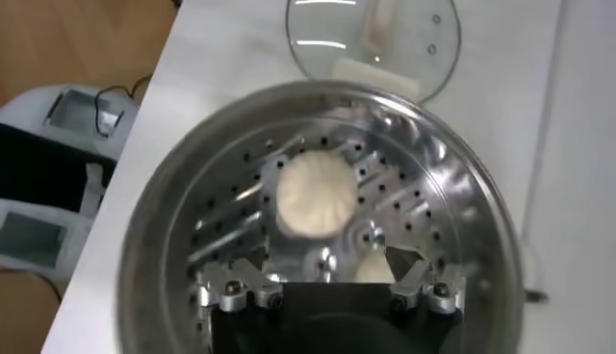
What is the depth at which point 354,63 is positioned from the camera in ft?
0.952

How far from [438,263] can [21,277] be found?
1.383 meters

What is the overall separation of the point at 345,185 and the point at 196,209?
137mm

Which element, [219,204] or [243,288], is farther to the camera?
[219,204]

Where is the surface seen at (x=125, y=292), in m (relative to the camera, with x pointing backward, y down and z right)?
(-0.214, 0.076, -0.126)

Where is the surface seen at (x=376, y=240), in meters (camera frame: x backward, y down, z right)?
(-0.306, 0.057, 0.062)

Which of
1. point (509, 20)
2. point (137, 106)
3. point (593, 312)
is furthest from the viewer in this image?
point (137, 106)

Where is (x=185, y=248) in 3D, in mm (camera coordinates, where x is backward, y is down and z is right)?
(-285, 61, -113)

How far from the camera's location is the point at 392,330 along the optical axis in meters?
0.130

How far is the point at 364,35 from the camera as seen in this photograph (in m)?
0.475

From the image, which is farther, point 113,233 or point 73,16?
point 73,16

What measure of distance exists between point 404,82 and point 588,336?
477mm

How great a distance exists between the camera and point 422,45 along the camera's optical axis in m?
0.508

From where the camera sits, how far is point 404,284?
16.3 centimetres

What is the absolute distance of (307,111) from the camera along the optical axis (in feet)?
0.966

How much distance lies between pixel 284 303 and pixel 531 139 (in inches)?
20.65

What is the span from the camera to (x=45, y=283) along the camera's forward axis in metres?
1.088

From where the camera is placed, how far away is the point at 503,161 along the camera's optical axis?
1.625ft

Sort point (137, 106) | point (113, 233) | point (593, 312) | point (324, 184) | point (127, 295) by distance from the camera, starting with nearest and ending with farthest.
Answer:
1. point (127, 295)
2. point (324, 184)
3. point (113, 233)
4. point (593, 312)
5. point (137, 106)

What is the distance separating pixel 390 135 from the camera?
30.9cm

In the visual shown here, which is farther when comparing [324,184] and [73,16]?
[73,16]

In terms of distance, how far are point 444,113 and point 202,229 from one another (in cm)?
39.9

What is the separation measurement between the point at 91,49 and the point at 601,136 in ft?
5.044
